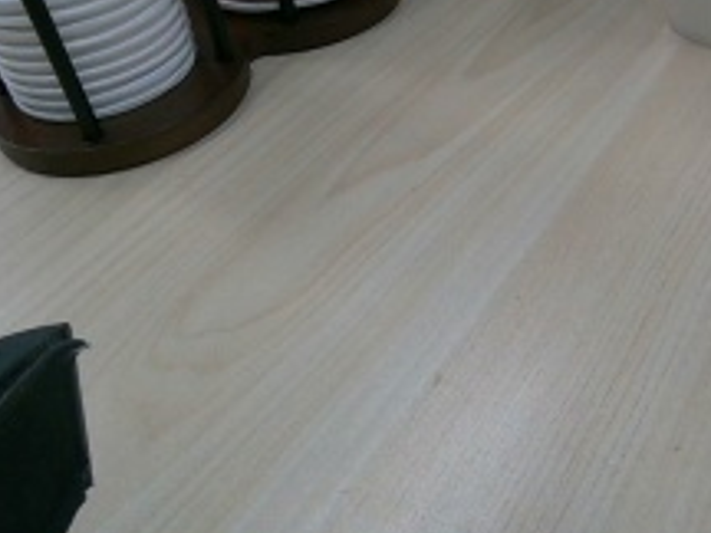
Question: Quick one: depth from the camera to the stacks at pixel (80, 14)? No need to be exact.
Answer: ~24 cm.

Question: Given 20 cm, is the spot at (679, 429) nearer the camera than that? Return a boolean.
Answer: True

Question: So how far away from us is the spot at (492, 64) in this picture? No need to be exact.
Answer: ~29 cm.

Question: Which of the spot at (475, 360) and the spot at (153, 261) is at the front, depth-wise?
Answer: The spot at (475, 360).

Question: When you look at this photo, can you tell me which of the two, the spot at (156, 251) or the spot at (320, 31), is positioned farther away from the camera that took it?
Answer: The spot at (320, 31).

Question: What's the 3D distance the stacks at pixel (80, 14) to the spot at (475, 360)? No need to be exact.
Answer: ~18 cm.

